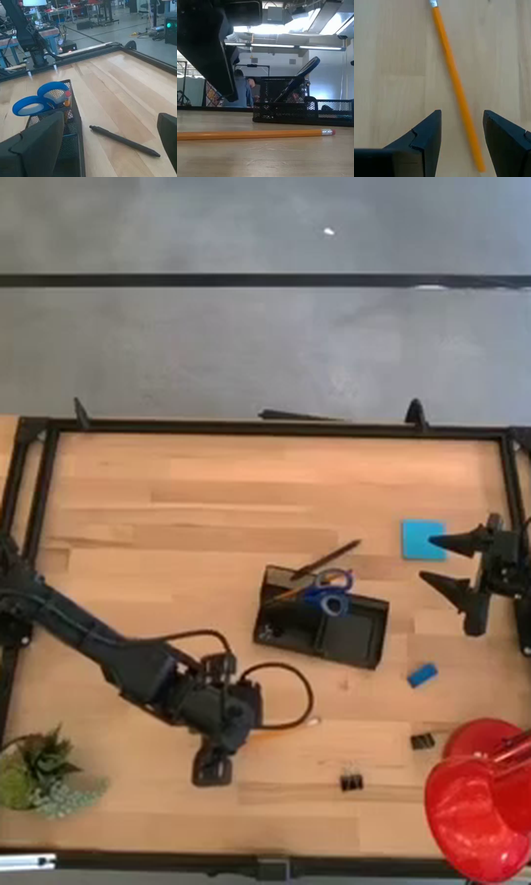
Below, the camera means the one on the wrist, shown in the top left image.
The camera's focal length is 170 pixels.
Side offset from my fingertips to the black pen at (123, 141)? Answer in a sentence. Laterally, the black pen at (123, 141) lies away from the gripper tips by 1.4 inches right.
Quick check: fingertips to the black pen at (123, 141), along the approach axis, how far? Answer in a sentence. Along where the gripper points, the separation between its tips and the black pen at (123, 141) is 6.3 inches.
